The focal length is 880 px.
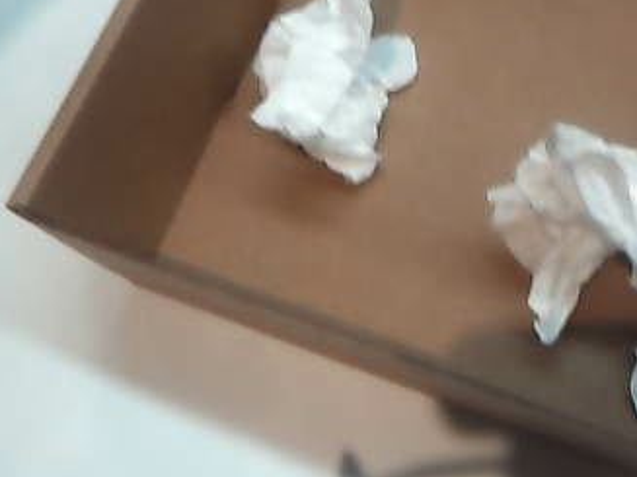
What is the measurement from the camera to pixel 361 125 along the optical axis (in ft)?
0.854

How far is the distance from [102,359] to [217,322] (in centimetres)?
4.0

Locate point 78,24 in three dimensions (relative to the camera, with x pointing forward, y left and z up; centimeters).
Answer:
(33.9, 9.0, 8.1)

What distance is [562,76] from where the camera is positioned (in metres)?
0.261

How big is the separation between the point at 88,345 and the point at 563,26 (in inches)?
7.05

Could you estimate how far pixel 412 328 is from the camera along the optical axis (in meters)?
0.250

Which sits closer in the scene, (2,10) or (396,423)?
(396,423)

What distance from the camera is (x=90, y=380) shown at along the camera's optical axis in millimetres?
282

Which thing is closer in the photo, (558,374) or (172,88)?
(558,374)

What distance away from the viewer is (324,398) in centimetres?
25.4

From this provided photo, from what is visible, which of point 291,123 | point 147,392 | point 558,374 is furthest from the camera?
point 147,392

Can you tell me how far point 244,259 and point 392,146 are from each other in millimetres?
58

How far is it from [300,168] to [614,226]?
114 millimetres

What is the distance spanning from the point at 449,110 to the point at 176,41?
85 mm

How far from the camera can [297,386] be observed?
25.8cm

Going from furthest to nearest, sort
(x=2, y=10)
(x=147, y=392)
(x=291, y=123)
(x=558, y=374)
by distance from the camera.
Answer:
(x=2, y=10) → (x=147, y=392) → (x=291, y=123) → (x=558, y=374)

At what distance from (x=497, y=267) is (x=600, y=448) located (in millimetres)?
65

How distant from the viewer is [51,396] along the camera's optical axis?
0.285 m

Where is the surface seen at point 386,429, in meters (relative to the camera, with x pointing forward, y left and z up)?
(0.245, -0.019, -0.053)

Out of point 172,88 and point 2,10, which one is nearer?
point 172,88

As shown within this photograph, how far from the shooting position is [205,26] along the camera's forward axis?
27.6 cm

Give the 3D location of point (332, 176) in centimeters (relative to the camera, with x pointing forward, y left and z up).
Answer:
(27.6, -0.4, 1.9)

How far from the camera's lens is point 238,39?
11.53 inches
